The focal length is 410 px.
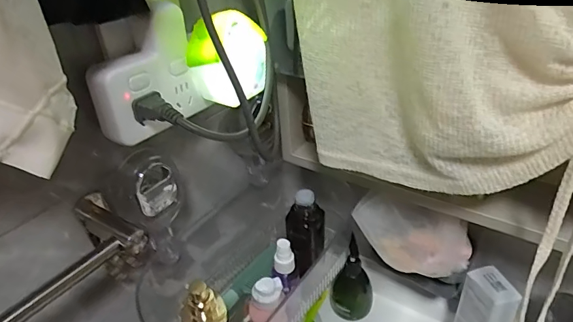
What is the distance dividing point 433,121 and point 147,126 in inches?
9.65

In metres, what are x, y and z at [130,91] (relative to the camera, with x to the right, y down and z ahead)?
(-0.127, -0.056, 0.342)

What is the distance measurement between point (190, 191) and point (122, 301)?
0.134 m

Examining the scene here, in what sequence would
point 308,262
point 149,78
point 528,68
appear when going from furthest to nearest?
point 308,262
point 149,78
point 528,68

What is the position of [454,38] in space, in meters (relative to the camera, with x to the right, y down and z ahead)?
(0.127, -0.093, 0.311)

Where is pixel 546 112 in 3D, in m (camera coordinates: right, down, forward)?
(0.198, -0.037, 0.311)

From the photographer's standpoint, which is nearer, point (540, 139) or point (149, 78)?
point (540, 139)

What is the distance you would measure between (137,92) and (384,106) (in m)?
0.225

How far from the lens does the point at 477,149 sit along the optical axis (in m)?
0.334

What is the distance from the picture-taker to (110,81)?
328 mm

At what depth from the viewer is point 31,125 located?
0.707 ft

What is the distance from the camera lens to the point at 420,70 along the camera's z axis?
0.332 metres

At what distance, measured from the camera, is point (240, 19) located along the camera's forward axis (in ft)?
1.205

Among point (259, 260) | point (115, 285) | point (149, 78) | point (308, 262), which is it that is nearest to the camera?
point (149, 78)

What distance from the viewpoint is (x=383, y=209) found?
0.544 meters

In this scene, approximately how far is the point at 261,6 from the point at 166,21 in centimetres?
10.4

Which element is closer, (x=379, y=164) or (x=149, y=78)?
(x=149, y=78)

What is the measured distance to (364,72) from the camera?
39.3 centimetres

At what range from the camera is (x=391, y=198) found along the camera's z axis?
54.0 centimetres

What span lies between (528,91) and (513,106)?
0.015 meters

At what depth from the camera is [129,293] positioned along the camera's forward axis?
436 millimetres

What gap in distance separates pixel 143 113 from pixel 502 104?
28.6 centimetres
